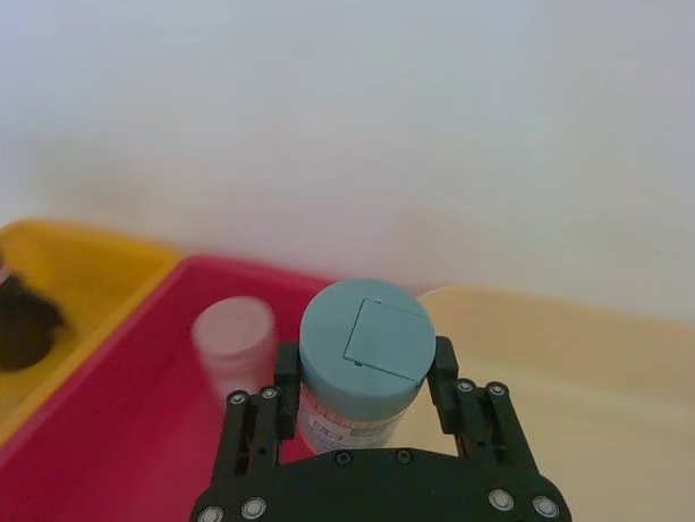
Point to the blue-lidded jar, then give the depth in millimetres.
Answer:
(366, 348), 153mm
